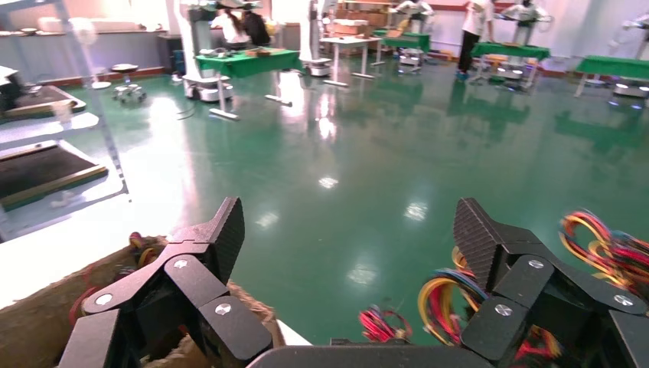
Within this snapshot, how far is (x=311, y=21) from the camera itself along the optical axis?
19.850 ft

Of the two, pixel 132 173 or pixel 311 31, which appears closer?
pixel 132 173

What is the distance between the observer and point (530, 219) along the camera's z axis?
2.42 meters

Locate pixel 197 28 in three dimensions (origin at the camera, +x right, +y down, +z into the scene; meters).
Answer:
(-1.642, -2.007, 4.197)

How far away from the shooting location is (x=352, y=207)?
2.42 m

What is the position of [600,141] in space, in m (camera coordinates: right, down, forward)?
(3.182, -0.538, 3.857)

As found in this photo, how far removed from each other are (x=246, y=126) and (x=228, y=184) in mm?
1403

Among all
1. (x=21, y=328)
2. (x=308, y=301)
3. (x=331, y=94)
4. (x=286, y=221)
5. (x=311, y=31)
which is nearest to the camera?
(x=21, y=328)

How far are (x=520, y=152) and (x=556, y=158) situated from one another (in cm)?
36.3

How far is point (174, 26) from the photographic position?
587.3 cm

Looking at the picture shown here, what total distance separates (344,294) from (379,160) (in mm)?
1678

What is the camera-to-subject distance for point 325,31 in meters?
6.76

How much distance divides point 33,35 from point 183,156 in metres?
3.63

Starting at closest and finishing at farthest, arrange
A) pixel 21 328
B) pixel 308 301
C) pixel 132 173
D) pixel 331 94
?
pixel 21 328 → pixel 308 301 → pixel 132 173 → pixel 331 94

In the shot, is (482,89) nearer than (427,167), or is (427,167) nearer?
(427,167)

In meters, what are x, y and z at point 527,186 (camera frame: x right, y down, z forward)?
(1.722, -0.008, 2.857)

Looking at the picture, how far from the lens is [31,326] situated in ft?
1.33

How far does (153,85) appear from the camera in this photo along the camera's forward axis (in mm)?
5408

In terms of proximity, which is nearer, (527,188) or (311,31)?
(527,188)

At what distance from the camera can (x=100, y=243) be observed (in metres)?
0.92

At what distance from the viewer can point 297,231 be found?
2.15 meters

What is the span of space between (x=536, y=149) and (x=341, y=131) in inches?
83.50

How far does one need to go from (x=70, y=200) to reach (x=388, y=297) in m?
1.63
